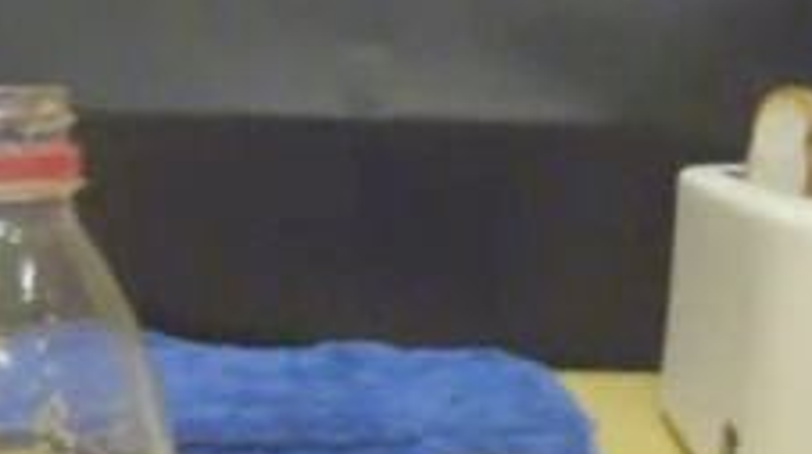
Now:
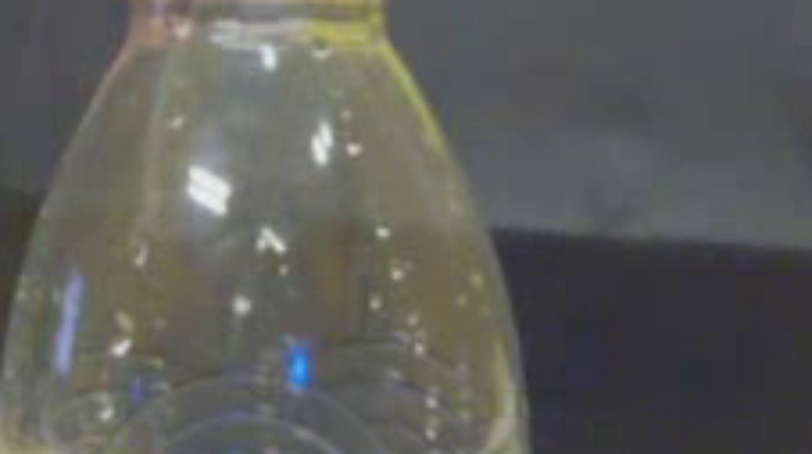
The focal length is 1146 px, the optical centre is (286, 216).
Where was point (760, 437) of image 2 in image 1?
[483, 268]
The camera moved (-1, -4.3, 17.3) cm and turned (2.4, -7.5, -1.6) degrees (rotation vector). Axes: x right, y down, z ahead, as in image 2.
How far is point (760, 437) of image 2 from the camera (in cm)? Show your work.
Match in image 1: (483, 268)
Lens distortion: too large to triangulate
Estimated depth ≈ 46.2 cm
